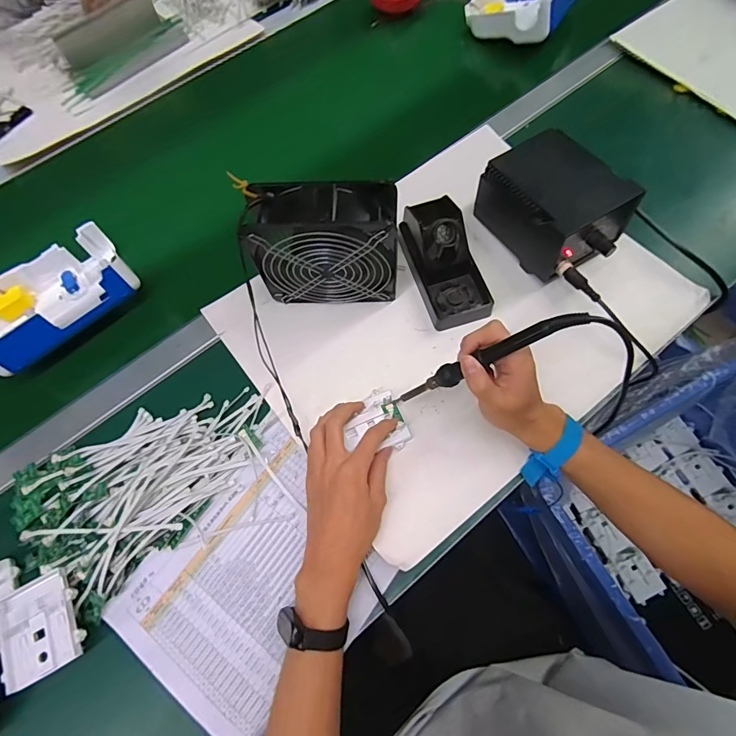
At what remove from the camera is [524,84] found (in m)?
0.686

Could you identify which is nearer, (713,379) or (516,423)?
(516,423)

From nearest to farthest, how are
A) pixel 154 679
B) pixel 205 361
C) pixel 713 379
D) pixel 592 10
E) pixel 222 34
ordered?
1. pixel 154 679
2. pixel 205 361
3. pixel 713 379
4. pixel 222 34
5. pixel 592 10

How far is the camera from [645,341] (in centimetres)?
51.4

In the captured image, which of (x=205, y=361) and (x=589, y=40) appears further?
(x=589, y=40)

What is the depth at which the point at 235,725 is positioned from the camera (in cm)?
36.8

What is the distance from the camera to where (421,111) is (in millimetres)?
728

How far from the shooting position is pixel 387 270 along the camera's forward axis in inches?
17.65

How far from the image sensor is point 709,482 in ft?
2.436

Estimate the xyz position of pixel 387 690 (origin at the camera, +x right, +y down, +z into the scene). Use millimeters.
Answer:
(27, 457, 599)

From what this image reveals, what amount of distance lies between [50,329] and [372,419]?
1.223 ft

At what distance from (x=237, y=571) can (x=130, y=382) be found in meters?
0.294

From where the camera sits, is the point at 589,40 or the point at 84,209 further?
the point at 589,40

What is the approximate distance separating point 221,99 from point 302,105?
0.129 m

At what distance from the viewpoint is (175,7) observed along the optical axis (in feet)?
2.388

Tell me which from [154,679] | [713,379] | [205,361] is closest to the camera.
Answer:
[154,679]

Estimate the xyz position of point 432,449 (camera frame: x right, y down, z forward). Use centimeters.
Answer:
(6.9, 8.7, 45.2)

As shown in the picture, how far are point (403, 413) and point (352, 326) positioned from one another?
131mm

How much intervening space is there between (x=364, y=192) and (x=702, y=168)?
493 mm

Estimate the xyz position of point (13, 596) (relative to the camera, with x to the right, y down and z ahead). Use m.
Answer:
(-0.336, 0.217, 0.402)

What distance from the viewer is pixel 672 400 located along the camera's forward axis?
60.5 centimetres

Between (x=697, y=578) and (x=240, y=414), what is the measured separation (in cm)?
46.9

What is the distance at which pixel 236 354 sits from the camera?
1.656ft
